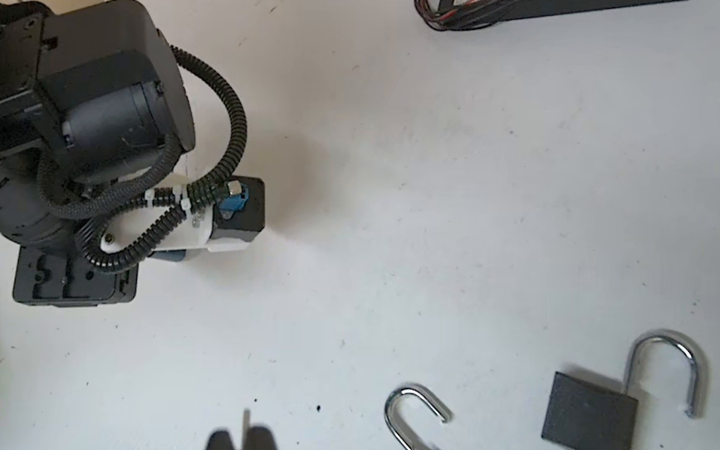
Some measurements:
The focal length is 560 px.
Pixel <400, 389> lies at roughly 32 centimeters from the camera.
Looking through the camera, pixel <600, 428> is about 28 centimeters away.
Pixel <510, 433> is at a depth of 30 centimeters.
Depth-wise, of pixel <498, 351> and pixel <332, 241>, the nearer is pixel <498, 351>.
